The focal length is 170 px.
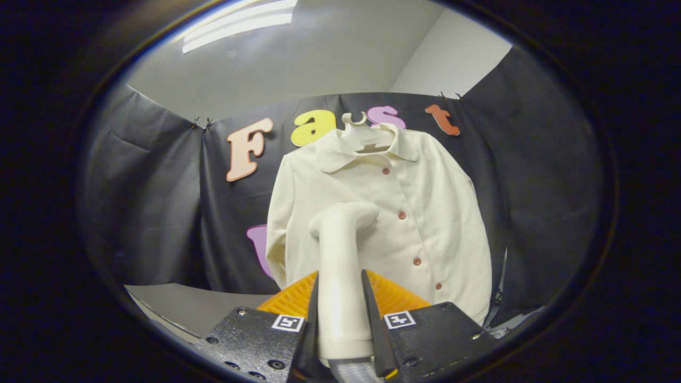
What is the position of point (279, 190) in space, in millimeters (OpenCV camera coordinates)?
(-123, -18, 316)

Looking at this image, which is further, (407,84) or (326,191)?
(407,84)

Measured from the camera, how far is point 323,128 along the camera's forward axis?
76.8 centimetres

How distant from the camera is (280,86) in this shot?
168.1cm

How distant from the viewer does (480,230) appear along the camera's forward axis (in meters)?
0.283

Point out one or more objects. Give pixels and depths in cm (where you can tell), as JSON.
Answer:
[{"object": "cream garment steamer", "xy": [340, 256]}, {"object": "cream shirt", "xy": [425, 213], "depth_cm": 30.7}, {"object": "pale hanger", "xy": [355, 125]}, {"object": "dark cloth wall", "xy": [148, 202]}]

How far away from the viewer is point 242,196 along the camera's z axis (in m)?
0.660

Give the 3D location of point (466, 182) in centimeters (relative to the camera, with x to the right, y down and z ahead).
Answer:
(28.3, -4.2, 33.2)

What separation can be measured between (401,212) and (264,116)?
3.021 ft

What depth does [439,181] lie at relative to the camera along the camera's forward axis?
33.5 centimetres

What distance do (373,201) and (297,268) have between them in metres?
0.184

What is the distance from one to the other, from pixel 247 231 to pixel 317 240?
0.520 metres

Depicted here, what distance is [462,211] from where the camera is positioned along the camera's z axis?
1.010 feet

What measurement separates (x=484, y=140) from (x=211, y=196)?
60.30 inches

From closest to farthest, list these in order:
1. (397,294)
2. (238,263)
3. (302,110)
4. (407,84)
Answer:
1. (397,294)
2. (238,263)
3. (302,110)
4. (407,84)

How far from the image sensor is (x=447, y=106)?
892 mm

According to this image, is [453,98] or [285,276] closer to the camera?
[285,276]

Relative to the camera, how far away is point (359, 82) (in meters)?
1.926
